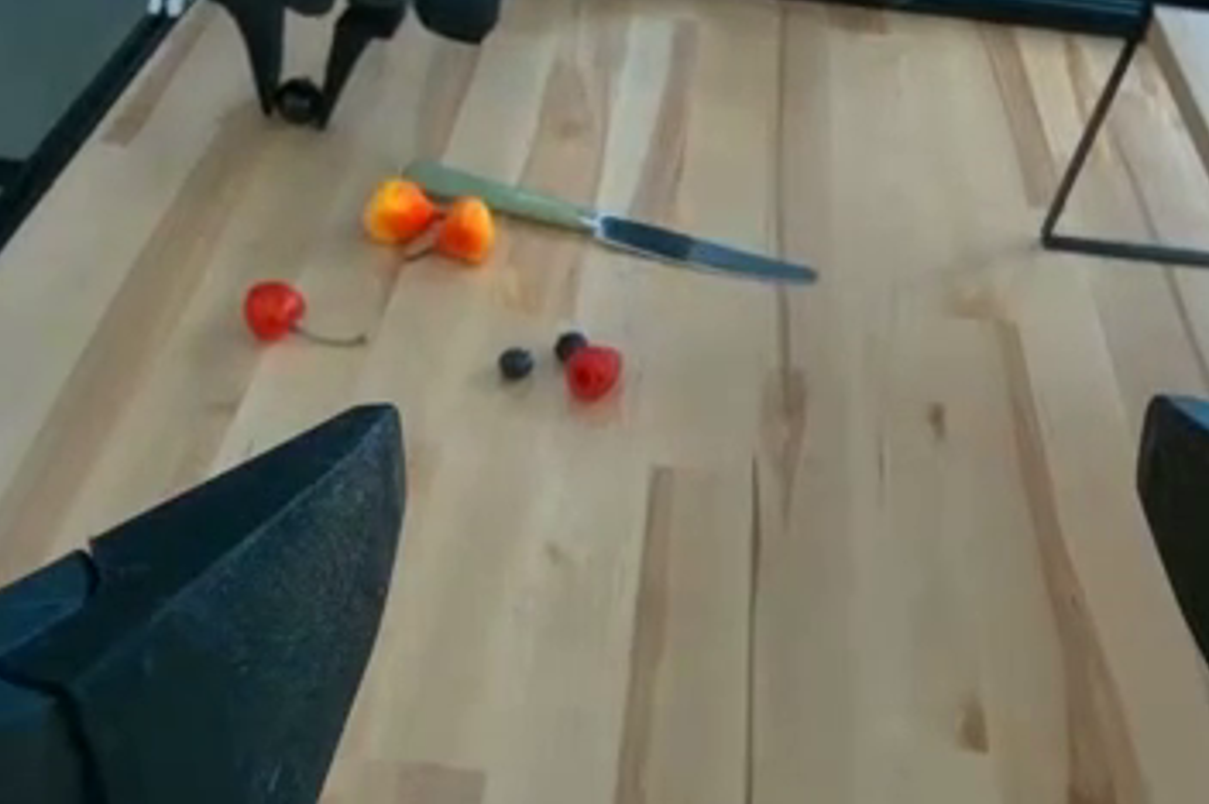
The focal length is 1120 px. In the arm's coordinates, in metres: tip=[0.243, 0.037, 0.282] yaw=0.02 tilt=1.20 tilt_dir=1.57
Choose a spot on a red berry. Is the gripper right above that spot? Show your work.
Red berry: pixel (599, 362)
Going straight down, the gripper lands: below the picture
Error right in the picture ≈ -0.039 m
Error up in the picture ≈ 0.274 m
Picture right, in the arm's axes = (cos(yaw), sin(yaw)) = (cos(0.02), sin(0.02)) = (1.000, 0.020)
Picture up, in the arm's axes = (-sin(yaw), cos(yaw)) = (-0.020, 1.000)
Move = error right · picture right + error up · picture up = -0.039 · (1.000, 0.020) + 0.274 · (-0.020, 1.000) = (-0.044, 0.273) m
Target = tip + move = (0.243, 0.037) + (-0.044, 0.273) = (0.199, 0.310) m
Distance to move = √((-0.044)² + 0.273²) = 0.277 m
Lined up (within 0.02 m)? 0.277 ≥ 0.02, so no
